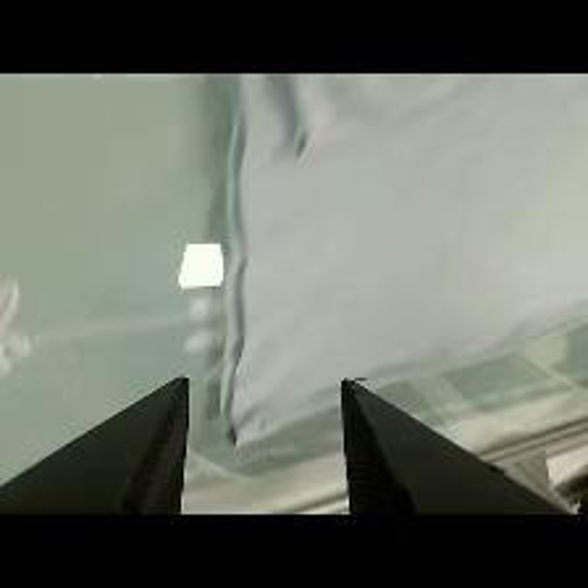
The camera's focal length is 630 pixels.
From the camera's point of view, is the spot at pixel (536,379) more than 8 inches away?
Yes
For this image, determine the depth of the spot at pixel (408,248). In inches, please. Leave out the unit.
12
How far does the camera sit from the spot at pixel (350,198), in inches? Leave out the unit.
11
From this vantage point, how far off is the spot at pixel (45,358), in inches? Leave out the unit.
10
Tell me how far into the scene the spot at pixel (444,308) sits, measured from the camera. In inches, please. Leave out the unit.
14
